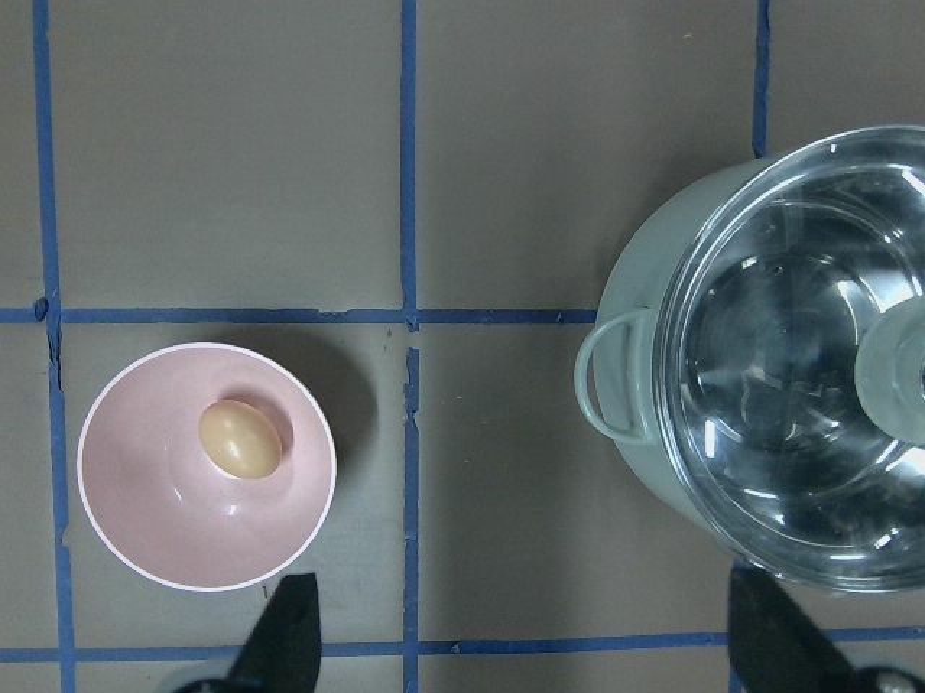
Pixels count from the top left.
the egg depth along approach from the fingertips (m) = 0.260
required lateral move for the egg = left
